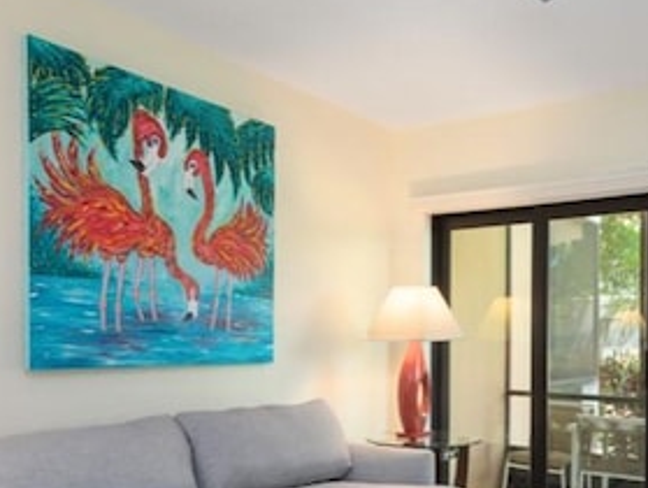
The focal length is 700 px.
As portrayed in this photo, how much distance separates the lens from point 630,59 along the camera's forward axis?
129 inches

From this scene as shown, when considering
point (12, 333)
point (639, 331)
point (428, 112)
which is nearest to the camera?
point (12, 333)

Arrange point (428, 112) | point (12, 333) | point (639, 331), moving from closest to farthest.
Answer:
point (12, 333)
point (639, 331)
point (428, 112)

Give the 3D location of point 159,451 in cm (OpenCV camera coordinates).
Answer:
(-63, 82, 278)

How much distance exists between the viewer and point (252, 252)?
359 centimetres

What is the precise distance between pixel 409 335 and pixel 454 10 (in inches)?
61.6

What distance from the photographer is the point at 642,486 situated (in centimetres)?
343

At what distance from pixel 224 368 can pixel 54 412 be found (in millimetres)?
812

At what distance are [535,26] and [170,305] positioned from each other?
2.00 meters

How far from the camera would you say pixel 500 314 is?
13.8ft

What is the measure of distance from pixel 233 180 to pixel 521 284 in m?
1.80

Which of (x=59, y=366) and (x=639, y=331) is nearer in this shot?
(x=59, y=366)

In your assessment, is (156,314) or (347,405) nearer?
(156,314)

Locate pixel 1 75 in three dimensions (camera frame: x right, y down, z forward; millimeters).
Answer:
(-1130, -580, 2865)

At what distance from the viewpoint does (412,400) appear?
381 cm

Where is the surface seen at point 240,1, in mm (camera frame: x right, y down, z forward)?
(-300, -944, 3035)

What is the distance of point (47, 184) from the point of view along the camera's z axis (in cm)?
291

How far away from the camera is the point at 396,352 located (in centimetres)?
441

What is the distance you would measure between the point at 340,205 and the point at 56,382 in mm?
1887

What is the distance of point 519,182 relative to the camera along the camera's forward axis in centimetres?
400

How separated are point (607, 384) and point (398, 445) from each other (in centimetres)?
124

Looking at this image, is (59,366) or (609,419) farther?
(609,419)

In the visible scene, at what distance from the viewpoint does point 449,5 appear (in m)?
2.91
